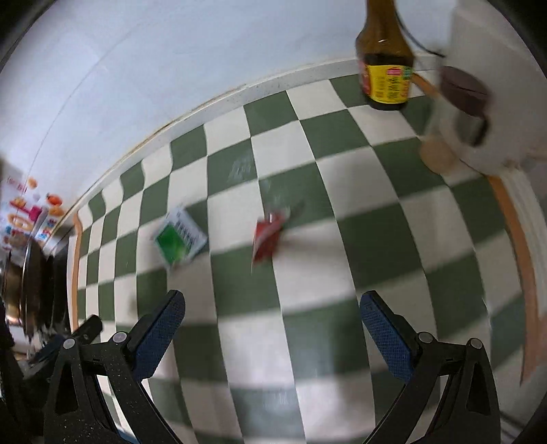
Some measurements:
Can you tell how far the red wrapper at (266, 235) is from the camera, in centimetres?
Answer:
21.3
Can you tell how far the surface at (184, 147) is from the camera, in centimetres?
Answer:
30.0
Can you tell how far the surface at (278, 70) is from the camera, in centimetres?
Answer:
23.9
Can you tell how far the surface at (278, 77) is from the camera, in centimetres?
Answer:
24.8
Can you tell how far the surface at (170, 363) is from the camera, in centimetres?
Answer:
21.3
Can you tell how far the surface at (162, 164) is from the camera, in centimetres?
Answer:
30.8
